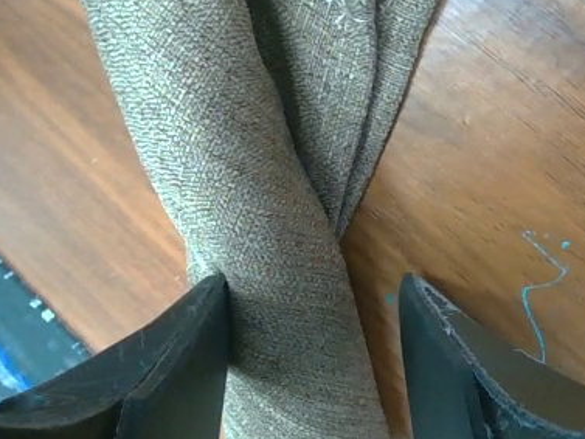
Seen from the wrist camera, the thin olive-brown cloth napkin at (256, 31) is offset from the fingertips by 14 millimeters left.
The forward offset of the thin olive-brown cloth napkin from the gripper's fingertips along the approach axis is 41 millimeters.
